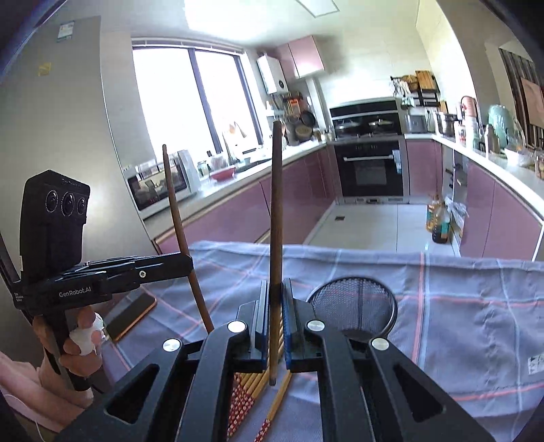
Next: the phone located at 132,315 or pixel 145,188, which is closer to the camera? The phone located at 132,315
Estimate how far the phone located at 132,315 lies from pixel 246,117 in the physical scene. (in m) 2.29 meters
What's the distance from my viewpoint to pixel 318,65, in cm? 187 centimeters
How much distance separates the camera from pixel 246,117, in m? 2.09 meters
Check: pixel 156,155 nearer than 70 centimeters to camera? No
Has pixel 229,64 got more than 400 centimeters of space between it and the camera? No
